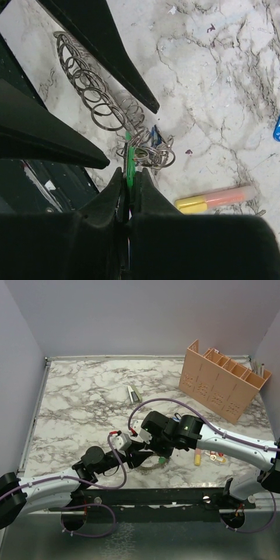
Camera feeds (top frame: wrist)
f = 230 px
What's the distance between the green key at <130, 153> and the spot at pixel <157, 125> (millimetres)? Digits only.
176
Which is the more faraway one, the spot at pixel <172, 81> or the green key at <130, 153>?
spot at pixel <172, 81>
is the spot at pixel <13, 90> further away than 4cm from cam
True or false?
True
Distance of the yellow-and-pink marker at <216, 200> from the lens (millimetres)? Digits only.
330
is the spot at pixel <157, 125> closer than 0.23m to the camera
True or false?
False
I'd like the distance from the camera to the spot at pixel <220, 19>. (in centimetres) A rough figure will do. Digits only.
24
